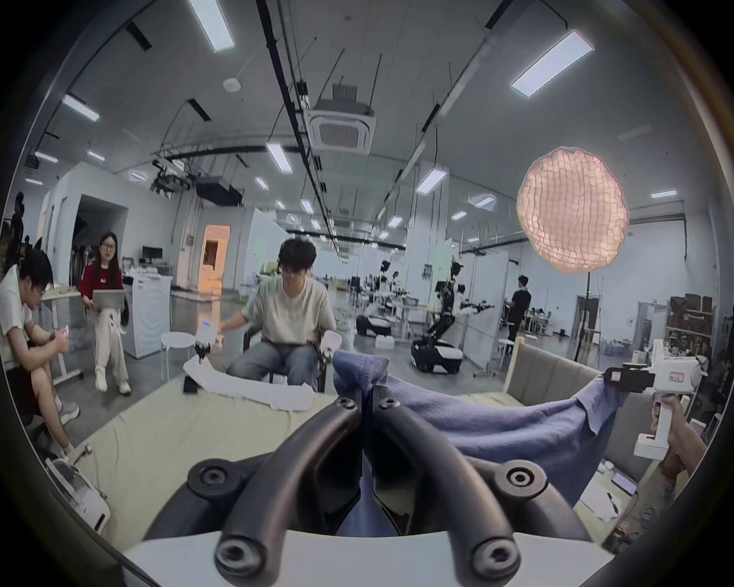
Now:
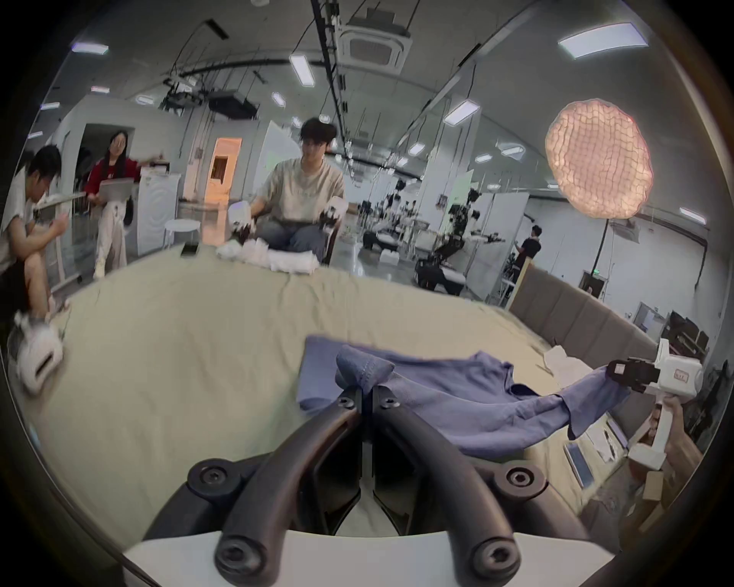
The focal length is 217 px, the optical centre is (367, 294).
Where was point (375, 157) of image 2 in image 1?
[358, 233]
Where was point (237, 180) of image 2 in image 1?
[229, 267]
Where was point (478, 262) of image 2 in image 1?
[472, 329]
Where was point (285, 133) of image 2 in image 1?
[270, 217]
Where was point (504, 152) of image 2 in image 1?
[476, 205]
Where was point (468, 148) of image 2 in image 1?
[443, 211]
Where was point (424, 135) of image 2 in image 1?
[401, 205]
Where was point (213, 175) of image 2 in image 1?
[205, 261]
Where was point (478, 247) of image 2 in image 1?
[469, 316]
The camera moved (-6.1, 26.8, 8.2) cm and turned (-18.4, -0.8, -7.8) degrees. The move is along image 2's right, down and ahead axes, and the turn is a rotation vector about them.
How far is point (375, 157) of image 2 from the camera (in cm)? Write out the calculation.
In image 1: (358, 233)
Lens distortion: too large to triangulate
Depth by eye ~ 699.2 cm
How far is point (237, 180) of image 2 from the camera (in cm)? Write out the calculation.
In image 1: (229, 267)
Lens distortion: too large to triangulate
Depth by eye ~ 522.4 cm
